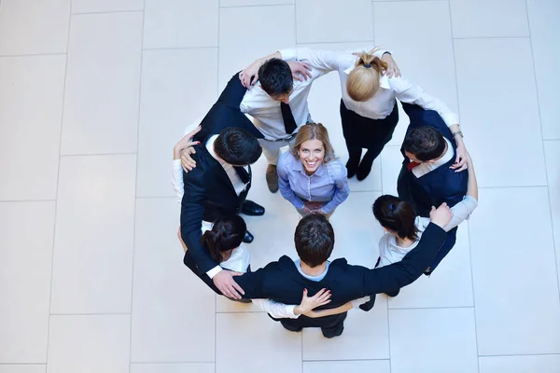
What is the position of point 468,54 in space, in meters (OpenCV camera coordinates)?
(1.32, -0.93, 3.26)

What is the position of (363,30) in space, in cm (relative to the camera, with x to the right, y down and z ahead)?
(60, -112, 333)

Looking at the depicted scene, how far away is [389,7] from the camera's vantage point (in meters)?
3.35

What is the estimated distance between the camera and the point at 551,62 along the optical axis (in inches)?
128

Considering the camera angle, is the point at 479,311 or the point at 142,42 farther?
the point at 142,42

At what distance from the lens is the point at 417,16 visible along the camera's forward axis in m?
3.33

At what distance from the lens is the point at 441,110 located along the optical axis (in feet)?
7.52

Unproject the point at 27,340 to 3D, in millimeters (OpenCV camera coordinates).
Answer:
(-1620, 991, 2980)

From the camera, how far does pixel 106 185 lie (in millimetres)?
3184

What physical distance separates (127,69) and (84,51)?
37 centimetres

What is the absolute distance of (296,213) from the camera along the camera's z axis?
3057 millimetres

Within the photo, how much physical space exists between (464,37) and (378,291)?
2199mm

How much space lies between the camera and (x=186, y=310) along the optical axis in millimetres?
2957

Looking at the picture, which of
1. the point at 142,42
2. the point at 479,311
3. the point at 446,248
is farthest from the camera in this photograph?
the point at 142,42

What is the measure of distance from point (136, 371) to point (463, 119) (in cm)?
270

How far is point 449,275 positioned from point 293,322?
1124 mm

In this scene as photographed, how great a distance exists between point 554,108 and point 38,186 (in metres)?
3.58

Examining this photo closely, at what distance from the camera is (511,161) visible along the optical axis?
3.09 m

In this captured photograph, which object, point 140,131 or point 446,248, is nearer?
point 446,248

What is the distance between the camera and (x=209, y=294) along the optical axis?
296 cm

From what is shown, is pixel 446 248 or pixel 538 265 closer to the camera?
pixel 446 248

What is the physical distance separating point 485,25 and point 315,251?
242cm

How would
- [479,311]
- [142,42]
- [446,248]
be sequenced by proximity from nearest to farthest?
1. [446,248]
2. [479,311]
3. [142,42]
